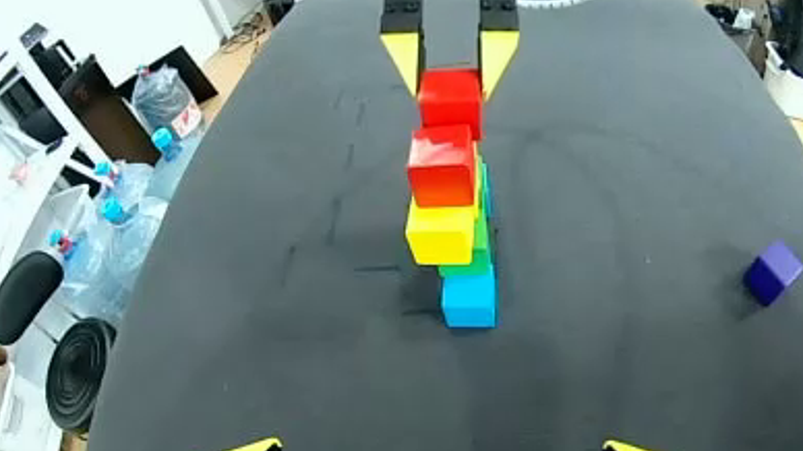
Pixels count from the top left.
**Question:** Using column numbers that increase to the right, is the column of the small purple cube at x=777, y=267 the bigger number compared with the red cube at x=441, y=166? Format: JSON
**Answer:** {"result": "yes"}

**Question:** Does a tool sliding straight from the red cube at x=441, y=166 to the small purple cube at x=777, y=267 move toward the image's left edge? Format: JSON
**Answer:** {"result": "no"}

**Question:** Sorting the red cube at x=441, y=166 and the small purple cube at x=777, y=267 by pixel row counted from the top, smallest first, which ends up first in the list: the small purple cube at x=777, y=267 or the red cube at x=441, y=166? Format: JSON
**Answer:** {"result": "the red cube"}

